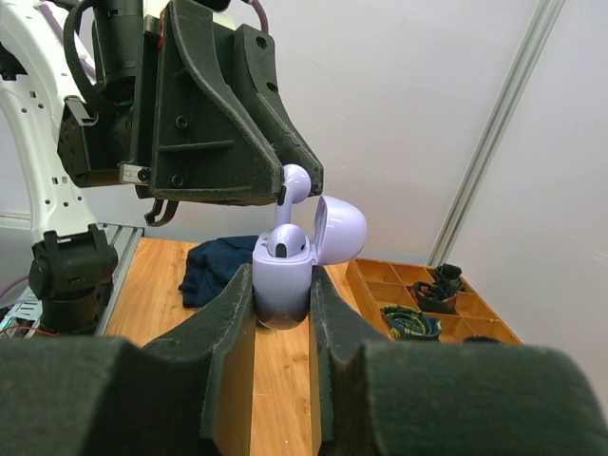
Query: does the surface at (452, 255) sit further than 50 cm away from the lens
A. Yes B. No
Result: A.
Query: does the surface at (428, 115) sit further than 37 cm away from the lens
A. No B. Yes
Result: B.
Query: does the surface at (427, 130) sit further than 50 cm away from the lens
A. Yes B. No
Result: A.
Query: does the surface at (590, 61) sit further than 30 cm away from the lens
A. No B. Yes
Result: B.
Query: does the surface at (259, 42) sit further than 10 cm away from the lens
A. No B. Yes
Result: B.
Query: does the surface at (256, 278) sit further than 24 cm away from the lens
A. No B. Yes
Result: A.
